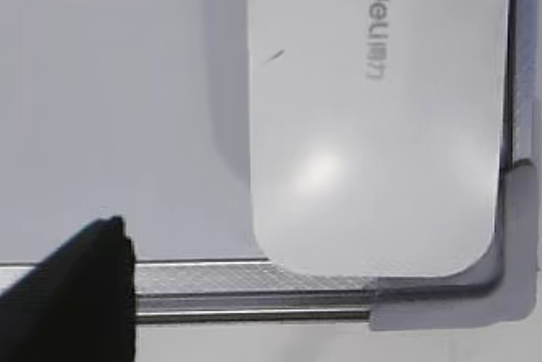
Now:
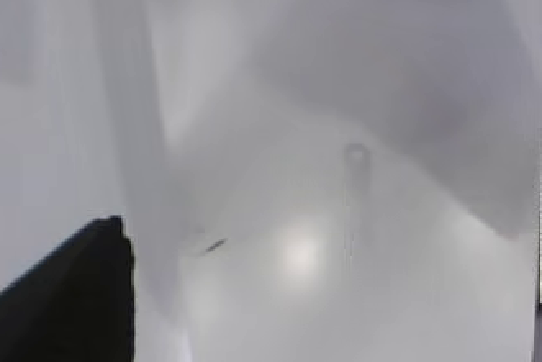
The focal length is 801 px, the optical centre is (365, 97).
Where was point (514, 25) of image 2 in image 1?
out of view
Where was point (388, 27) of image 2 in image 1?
out of view
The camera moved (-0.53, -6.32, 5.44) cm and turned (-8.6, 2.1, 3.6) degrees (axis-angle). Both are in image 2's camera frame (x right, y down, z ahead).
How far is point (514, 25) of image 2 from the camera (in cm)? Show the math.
Match in image 1: out of view, so can't triangulate
Depth ≈ 13.3 cm
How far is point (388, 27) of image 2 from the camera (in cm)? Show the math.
Match in image 1: out of view, so can't triangulate
Depth ≈ 13.2 cm
